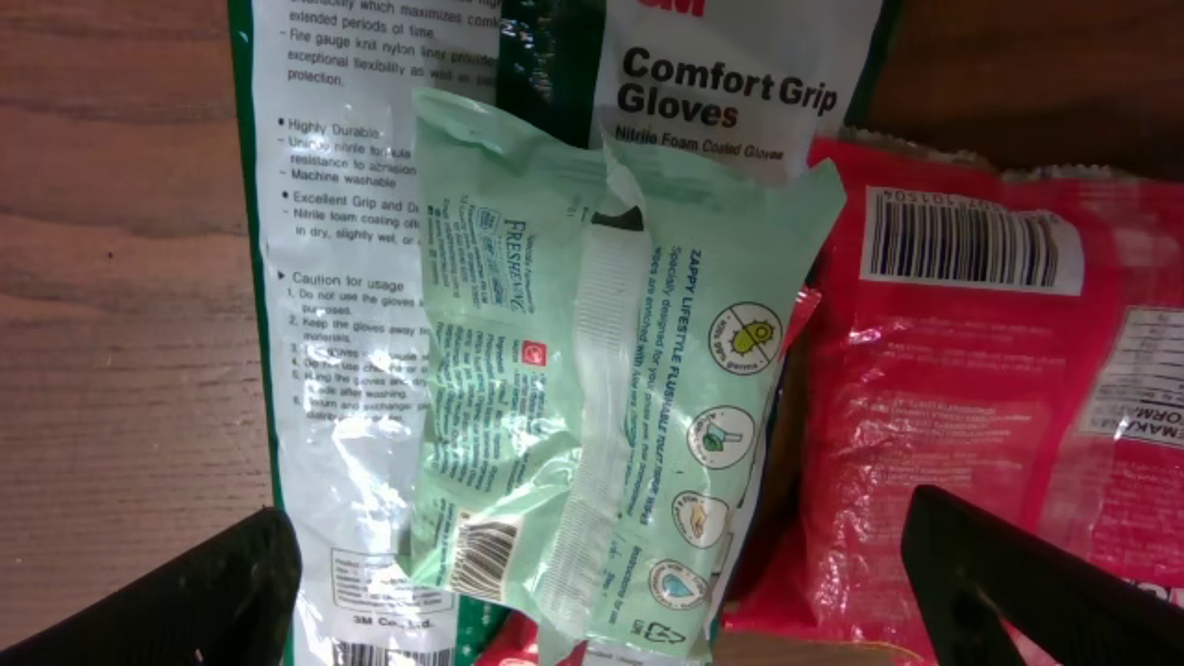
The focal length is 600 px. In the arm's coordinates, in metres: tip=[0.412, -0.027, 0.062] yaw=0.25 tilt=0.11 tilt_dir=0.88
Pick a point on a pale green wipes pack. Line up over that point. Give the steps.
Pale green wipes pack: pixel (592, 370)
Spot straight below the gripper: (573, 445)
Error right in the picture ≈ 0.003 m
Error up in the picture ≈ 0.018 m
Picture right, in the arm's axes = (cos(yaw), sin(yaw)) = (cos(0.25), sin(0.25)) = (0.969, 0.247)
Picture up, in the arm's axes = (-sin(yaw), cos(yaw)) = (-0.247, 0.969)
Move = error right × picture right + error up × picture up = 0.003 × (0.969, 0.247) + 0.018 × (-0.247, 0.969) = (-0.002, 0.018) m
New position = tip + move = (0.412, -0.027) + (-0.002, 0.018) = (0.410, -0.009) m
Length of the move = √((-0.002)² + 0.018²) = 0.018 m
Lined up to begin with (within 0.02 m)? 0.018 < 0.02, so yes
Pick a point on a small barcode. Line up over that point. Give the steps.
Small barcode: pixel (485, 552)
Spot straight below the gripper: (573, 445)
Error right in the picture ≈ -0.021 m
Error up in the picture ≈ -0.035 m
Picture right, in the arm's axes = (cos(yaw), sin(yaw)) = (cos(0.25), sin(0.25)) = (0.969, 0.247)
Picture up, in the arm's axes = (-sin(yaw), cos(yaw)) = (-0.247, 0.969)
Move = error right × picture right + error up × picture up = -0.021 × (0.969, 0.247) + (-0.035) × (-0.247, 0.969) = (-0.012, -0.039) m
New position = tip + move = (0.412, -0.027) + (-0.012, -0.039) = (0.400, -0.066) m
Length of the move = √((-0.012)² + (-0.039)²) = 0.041 m
Lined up to begin with (within 0.02 m)? 0.041 ≥ 0.02, so no
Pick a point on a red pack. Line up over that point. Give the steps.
Red pack: pixel (979, 352)
Spot straight below the gripper: (573, 445)
Error right in the picture ≈ 0.088 m
Error up in the picture ≈ 0.017 m
Picture right, in the arm's axes = (cos(yaw), sin(yaw)) = (cos(0.25), sin(0.25)) = (0.969, 0.247)
Picture up, in the arm's axes = (-sin(yaw), cos(yaw)) = (-0.247, 0.969)
Move = error right × picture right + error up × picture up = 0.088 × (0.969, 0.247) + 0.017 × (-0.247, 0.969) = (0.081, 0.038) m
New position = tip + move = (0.412, -0.027) + (0.081, 0.038) = (0.493, 0.011) m
Length of the move = √(0.081² + 0.038²) = 0.089 m
Lined up to begin with (within 0.02 m)? 0.089 ≥ 0.02, so no
